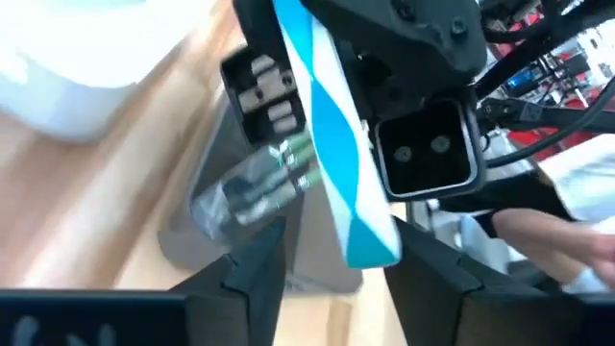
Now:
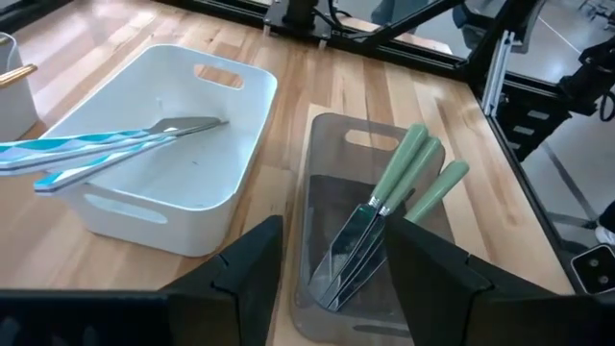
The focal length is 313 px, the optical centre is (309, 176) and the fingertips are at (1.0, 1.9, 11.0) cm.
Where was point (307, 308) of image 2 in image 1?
[180, 235]
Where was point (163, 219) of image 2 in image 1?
[23, 77]
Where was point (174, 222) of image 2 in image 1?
[38, 83]
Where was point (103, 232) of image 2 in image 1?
out of view
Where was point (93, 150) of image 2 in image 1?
out of view
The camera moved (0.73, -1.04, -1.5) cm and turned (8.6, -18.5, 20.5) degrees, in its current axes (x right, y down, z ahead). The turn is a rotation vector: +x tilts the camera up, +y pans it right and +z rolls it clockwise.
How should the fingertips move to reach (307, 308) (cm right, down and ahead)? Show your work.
Same point in image 1: (180, 235)
Lens distortion: small
Without the rotation = (180, 235) rotated by (-8.6, 18.5, -20.5) degrees = (318, 303)
Parallax in x = 318 − 307 = 11 px
Pixels from centre = 318 − 309 = 9 px
Depth = (focal length × move right − pixels from centre × move ahead) ÷ parallax = (313 × 0.73 − 9 × (-1.5)) ÷ 11 = (228.49 − (-13.5)) ÷ 11 = 241.99 ÷ 11 = 22.0 cm
Right of the camera = (x − centre x) × depth ÷ focal length = (307 − 309) × 22.0 ÷ 313 = -0.1 cm
Down from the camera = (y − centre y) × depth ÷ focal length = (308 − 176) × 22.0 ÷ 313 = 9.3 cm
From the fingertips = (right, down, depth) − fingertips = (-0.1, 9.3, 22.0) − (1.0, 1.9, 11.0) = (-1.1, 7.4, 11.0) cm
Would closing now pinch that exact spot? no
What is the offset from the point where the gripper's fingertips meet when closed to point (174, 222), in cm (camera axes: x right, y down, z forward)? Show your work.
Same point in image 1: (38, 83)
Lens distortion: small
Without the rotation = (38, 83) rotated by (-8.6, 18.5, -20.5) degrees = (176, 209)
Parallax in y = 209 − 222 = -13 px
Pixels from centre = 209 − 176 = 33 px
Depth = (focal length × move down − pixels from centre × move ahead) ÷ parallax = (313 × (-1.04) − 33 × (-1.5)) ÷ (-13) = (-325.52 − (-49.5)) ÷ (-13) = -276.02 ÷ (-13) = 21.2 cm
Right of the camera = (x − centre x) × depth ÷ focal length = (174 − 309) × 21.2 ÷ 313 = -9.1 cm
Down from the camera = (y − centre y) × depth ÷ focal length = (222 − 176) × 21.2 ÷ 313 = 3.1 cm
From the fingertips = (right, down, depth) − fingertips = (-9.1, 3.1, 21.2) − (1.0, 1.9, 11.0) = (-10.1, 1.2, 10.2) cm
Would closing now pinch that exact spot? no
